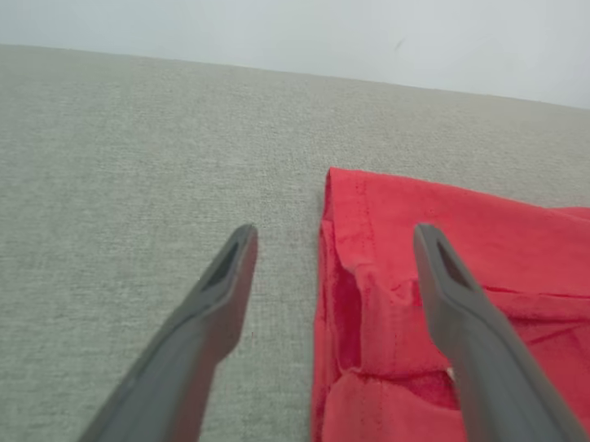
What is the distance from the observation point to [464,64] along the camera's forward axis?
564mm

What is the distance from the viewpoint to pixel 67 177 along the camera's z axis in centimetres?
20.4

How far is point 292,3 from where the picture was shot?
1.614 ft

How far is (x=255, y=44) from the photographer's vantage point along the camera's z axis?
1.698 ft

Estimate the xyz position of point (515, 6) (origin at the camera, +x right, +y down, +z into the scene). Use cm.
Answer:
(30.5, -29.9, 51.8)

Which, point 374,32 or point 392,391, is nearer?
point 392,391

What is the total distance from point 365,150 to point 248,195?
9.6 centimetres

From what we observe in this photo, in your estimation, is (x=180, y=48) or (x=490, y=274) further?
(x=180, y=48)

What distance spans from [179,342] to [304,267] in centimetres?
10.9

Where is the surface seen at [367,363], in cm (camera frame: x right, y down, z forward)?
(2.6, 5.1, 13.9)

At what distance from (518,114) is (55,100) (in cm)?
39.4

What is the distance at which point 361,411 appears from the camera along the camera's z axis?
13.0 centimetres

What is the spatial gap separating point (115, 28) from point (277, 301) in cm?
46.6

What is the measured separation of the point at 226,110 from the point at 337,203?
13.2 cm

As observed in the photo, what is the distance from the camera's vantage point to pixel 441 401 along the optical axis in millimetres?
138

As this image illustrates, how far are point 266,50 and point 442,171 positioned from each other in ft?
1.159

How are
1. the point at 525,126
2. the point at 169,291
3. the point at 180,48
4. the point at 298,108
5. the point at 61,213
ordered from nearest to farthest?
the point at 169,291 < the point at 61,213 < the point at 298,108 < the point at 525,126 < the point at 180,48

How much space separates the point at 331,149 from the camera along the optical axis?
258 mm

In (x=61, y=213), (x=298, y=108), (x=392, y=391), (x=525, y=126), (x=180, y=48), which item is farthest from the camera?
(x=180, y=48)

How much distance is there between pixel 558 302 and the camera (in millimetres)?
167

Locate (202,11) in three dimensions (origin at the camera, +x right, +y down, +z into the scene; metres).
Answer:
(-0.112, -0.254, 0.487)

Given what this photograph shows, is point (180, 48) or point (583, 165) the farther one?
point (180, 48)

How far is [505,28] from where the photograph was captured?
535mm
